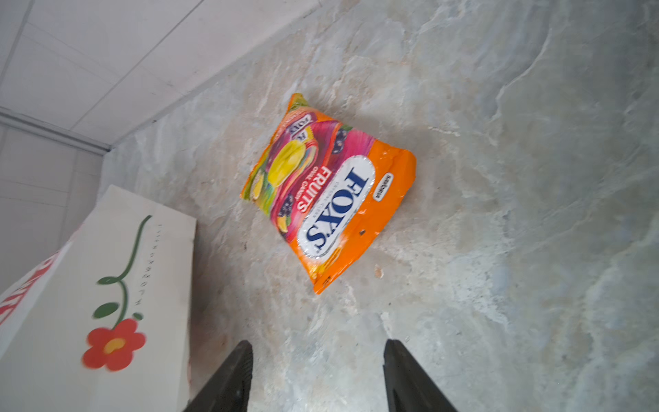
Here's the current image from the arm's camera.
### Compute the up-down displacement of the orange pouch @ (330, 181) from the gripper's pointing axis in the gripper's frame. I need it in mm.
22 millimetres up

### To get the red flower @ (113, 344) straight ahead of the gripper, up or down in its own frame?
Down

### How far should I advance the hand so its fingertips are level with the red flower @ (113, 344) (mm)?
About 69 millimetres

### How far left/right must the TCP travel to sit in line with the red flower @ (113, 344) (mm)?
169 millimetres to the left

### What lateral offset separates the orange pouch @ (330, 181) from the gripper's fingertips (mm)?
14 millimetres to the right

